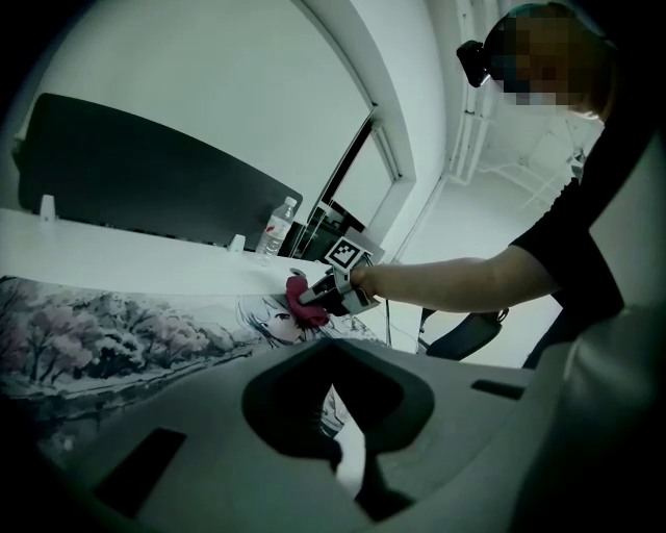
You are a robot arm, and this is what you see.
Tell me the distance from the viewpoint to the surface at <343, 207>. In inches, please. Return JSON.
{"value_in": 45.0}
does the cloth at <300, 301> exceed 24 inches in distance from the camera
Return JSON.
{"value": false}
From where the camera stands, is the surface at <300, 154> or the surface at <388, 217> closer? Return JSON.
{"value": "surface at <300, 154>"}
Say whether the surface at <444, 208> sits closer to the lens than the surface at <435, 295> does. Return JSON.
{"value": false}
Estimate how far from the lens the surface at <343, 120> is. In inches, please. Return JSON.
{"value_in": 25.4}
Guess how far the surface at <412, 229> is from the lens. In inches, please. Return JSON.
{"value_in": 93.3}
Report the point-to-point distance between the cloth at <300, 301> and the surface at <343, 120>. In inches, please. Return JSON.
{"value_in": 35.1}
